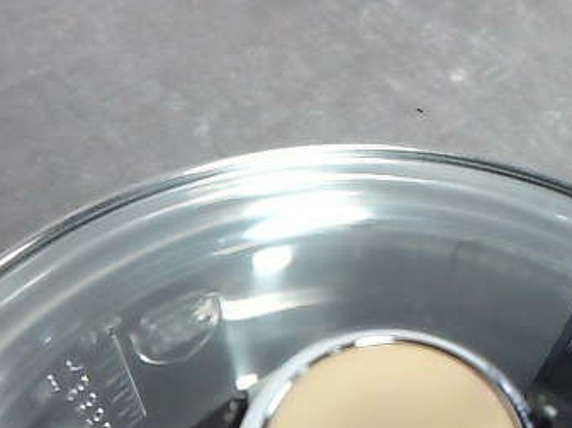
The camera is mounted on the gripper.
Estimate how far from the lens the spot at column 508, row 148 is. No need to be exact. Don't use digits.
Forty-two centimetres
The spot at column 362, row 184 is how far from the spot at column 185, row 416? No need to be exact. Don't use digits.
Eight centimetres
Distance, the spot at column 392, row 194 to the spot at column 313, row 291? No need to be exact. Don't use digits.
Three centimetres
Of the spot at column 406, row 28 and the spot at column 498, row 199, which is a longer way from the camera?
The spot at column 406, row 28
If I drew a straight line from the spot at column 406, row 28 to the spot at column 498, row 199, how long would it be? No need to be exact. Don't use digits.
Thirty-two centimetres
